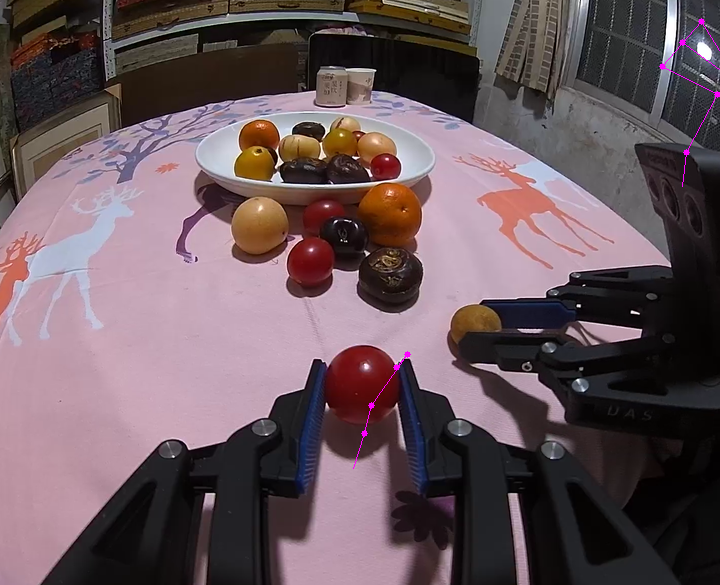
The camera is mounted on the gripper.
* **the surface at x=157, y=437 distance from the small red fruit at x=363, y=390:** 0.102 m
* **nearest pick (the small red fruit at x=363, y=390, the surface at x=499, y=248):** the small red fruit at x=363, y=390
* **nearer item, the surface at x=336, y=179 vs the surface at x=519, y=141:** the surface at x=336, y=179
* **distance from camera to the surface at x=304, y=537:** 0.091 m
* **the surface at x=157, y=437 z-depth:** 0.111 m
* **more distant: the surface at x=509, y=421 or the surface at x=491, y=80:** the surface at x=491, y=80
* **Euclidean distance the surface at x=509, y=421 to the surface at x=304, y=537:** 0.111 m
